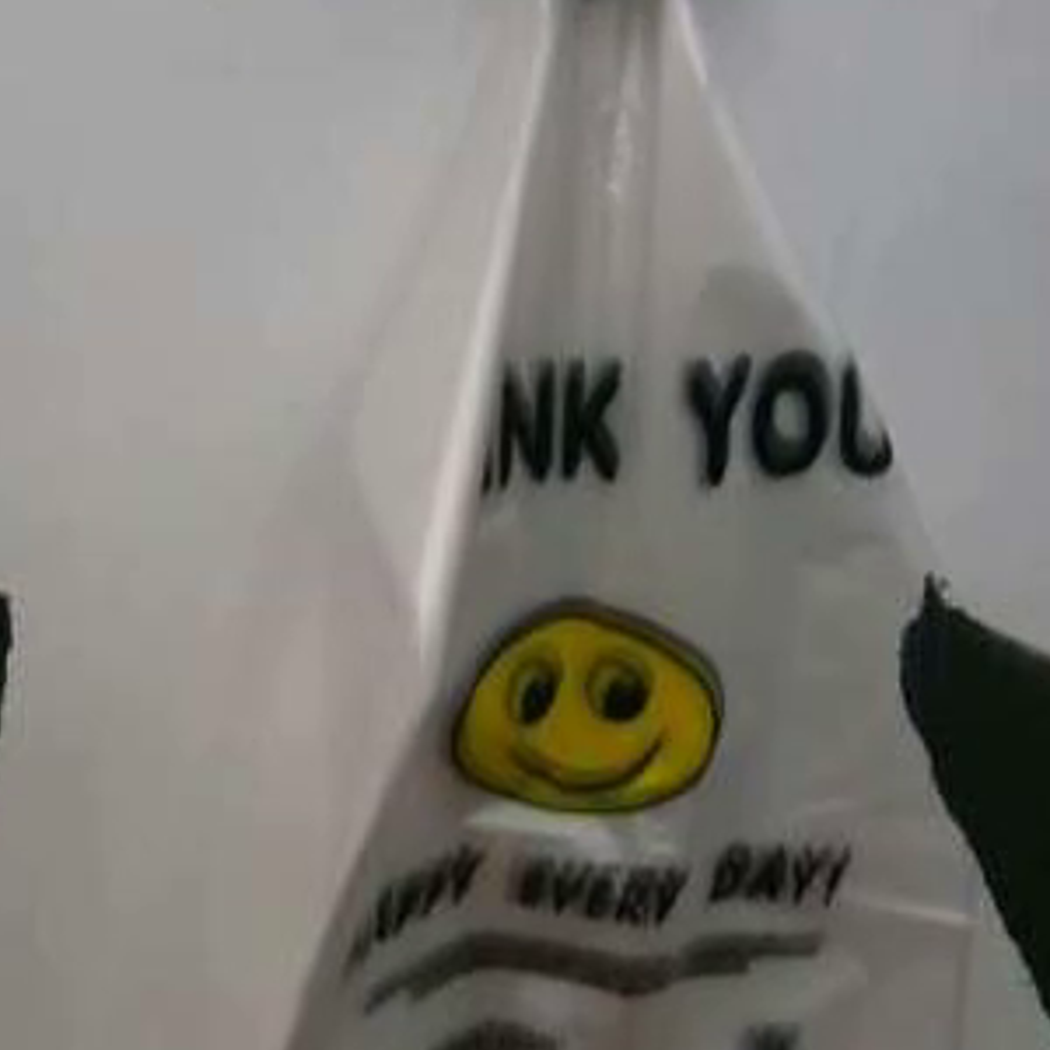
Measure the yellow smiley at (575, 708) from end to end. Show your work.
True span ~ 9.2 cm
Endpoints: (476, 675), (711, 754)
Apparent span = sqrt((711 - 476)**2 + (754 - 675)**2) = 248 px
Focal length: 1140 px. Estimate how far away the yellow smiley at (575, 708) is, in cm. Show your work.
Depth = focal length * true span / apparent span = 1140 * 9.2 / 248 = 42.3 cm
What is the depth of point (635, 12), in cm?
37.5
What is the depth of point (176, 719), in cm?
39.9
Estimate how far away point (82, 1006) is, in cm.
41.4
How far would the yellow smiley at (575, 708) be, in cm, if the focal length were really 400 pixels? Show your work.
Depth = focal length * true span / apparent span = 400 * 9.2 / 248 = 14.8 cm
